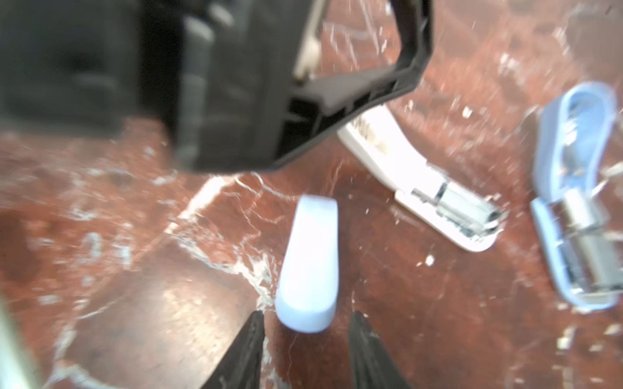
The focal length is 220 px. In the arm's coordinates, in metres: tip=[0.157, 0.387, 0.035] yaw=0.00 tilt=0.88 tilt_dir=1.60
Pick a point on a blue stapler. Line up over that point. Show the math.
Blue stapler: at (563, 165)
Spot straight below the gripper: (301, 321)
Error right in the image: about 0.156 m
Error up in the image: about 0.076 m
Image right, in the arm's axes = (cos(yaw), sin(yaw)) = (cos(0.00), sin(0.00)) = (1.000, 0.000)
Image up, in the arm's axes = (-sin(yaw), cos(yaw)) = (0.000, 1.000)
Move = error right * image right + error up * image up = 0.156 * (1.000, 0.000) + 0.076 * (0.000, 1.000) = (0.156, 0.076) m
Goal = tip + move = (0.157, 0.387) + (0.156, 0.076) = (0.313, 0.463) m
Distance to move = sqrt(0.156^2 + 0.076^2) = 0.174 m
Already lined up (within 0.02 m)? 0.174 >= 0.02, so no
